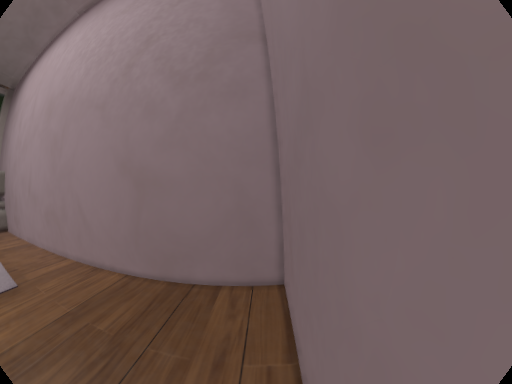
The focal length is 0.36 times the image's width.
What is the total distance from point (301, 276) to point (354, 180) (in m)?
0.290

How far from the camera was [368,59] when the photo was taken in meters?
0.075

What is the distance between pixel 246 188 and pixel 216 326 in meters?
0.530

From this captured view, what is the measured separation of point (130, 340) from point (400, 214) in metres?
0.684

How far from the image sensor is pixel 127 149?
778 millimetres

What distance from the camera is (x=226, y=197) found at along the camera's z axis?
758 millimetres

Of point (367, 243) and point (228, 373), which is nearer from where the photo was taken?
point (367, 243)

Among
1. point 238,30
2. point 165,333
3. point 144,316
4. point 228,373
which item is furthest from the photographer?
point 238,30

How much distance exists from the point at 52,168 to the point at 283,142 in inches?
67.18

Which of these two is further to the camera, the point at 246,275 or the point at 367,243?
the point at 246,275

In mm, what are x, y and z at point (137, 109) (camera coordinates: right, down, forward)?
(-620, -431, 772)

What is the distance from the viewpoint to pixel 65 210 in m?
0.818

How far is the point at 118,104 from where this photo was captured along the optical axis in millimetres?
778

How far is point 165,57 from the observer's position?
0.760m

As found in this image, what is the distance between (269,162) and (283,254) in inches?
15.29

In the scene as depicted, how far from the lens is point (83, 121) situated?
0.796 metres

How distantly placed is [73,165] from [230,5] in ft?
4.728

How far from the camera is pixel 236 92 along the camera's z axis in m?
0.747

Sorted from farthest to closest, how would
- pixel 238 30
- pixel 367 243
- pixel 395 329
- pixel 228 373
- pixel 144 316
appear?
pixel 238 30, pixel 144 316, pixel 228 373, pixel 367 243, pixel 395 329

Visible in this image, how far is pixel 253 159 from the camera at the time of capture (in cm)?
75.0

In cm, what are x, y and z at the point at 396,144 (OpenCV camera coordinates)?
(6.8, -2.3, 7.1)

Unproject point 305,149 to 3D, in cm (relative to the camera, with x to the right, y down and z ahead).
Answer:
(7.5, -6.5, 27.2)

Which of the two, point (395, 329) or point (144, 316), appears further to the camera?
point (144, 316)
